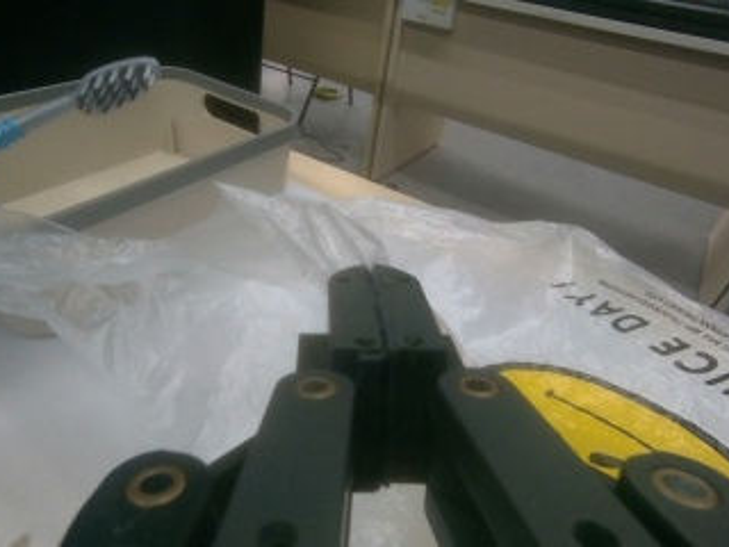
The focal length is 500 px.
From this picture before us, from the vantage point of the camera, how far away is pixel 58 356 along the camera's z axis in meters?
0.294

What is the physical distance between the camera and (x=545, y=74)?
144.5 cm

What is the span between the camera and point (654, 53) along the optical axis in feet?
4.241

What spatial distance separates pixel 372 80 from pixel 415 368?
5.912 feet

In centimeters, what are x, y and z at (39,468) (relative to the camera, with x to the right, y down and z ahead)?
(-16.5, 9.9, 23.8)

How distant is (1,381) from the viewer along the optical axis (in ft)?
0.899

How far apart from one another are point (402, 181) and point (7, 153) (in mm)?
1686

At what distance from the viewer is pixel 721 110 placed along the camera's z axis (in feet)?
4.234

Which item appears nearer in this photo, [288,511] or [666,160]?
[288,511]

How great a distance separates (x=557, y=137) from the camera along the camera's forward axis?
1523mm

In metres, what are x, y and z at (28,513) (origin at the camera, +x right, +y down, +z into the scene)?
(-0.159, 0.114, 0.221)

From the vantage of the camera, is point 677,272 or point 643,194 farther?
point 643,194

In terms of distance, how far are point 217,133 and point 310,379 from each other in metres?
0.461

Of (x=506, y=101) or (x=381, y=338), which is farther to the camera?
(x=506, y=101)

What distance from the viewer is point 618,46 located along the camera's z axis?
52.09 inches

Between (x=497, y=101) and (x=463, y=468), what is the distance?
5.382 ft

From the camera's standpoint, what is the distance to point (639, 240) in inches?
73.96

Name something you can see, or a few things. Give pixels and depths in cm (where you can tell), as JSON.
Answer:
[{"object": "bag", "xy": [185, 297]}, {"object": "toothbrush", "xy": [14, 126], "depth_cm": 17.0}]
